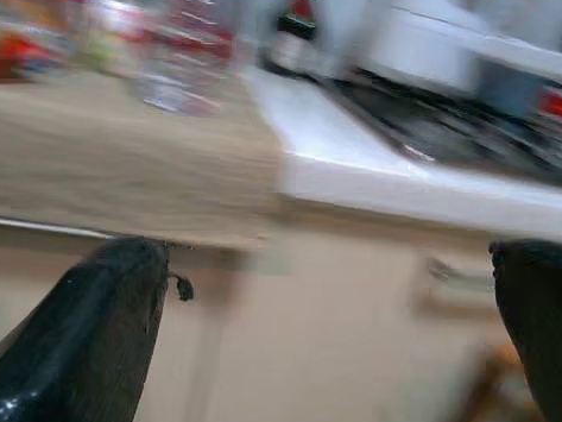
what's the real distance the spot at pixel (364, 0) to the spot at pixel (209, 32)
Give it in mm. 573 mm
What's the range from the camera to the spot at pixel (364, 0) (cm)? 84.4 cm
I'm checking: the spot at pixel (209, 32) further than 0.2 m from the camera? Yes
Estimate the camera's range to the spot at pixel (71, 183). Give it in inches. 12.6 in
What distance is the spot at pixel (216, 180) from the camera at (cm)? 33.4 cm
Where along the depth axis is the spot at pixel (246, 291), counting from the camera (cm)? 39.9 cm
